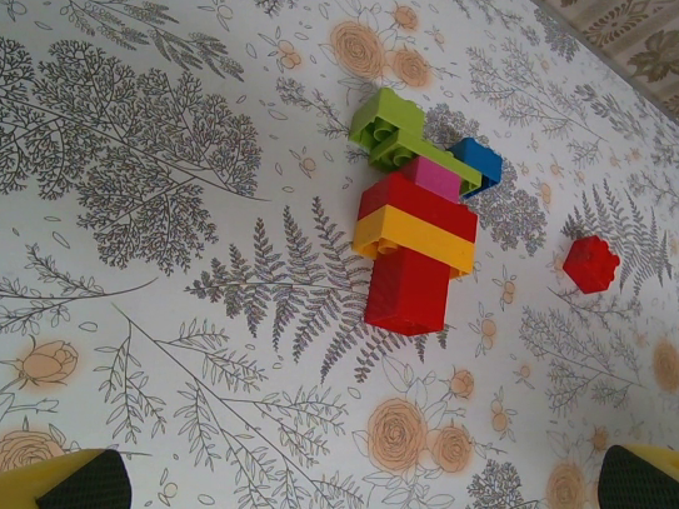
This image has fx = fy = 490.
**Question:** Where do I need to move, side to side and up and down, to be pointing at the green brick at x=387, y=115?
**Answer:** Right 1.6cm, up 4.2cm

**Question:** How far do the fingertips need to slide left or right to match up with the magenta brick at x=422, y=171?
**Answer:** Right 3.6cm

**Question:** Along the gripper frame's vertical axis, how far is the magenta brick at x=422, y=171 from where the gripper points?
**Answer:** Up 1.3cm

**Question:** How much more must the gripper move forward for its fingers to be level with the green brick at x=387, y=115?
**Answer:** 21.8cm

